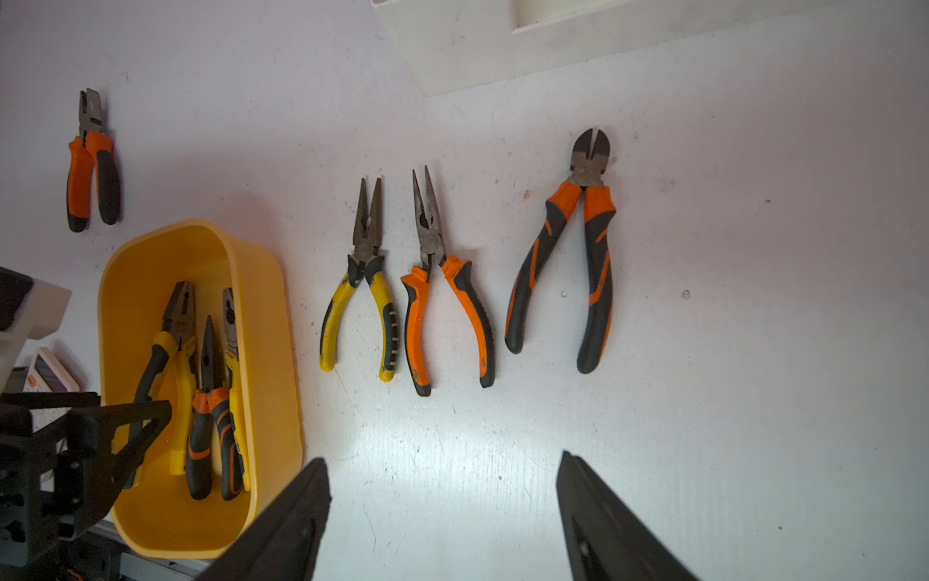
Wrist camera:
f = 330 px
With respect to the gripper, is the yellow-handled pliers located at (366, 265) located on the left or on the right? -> Left
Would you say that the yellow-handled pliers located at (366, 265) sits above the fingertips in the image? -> Yes
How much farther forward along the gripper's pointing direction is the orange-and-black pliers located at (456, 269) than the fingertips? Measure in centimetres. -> Roughly 16.5 cm
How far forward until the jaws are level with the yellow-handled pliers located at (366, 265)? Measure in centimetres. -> Roughly 19.8 cm
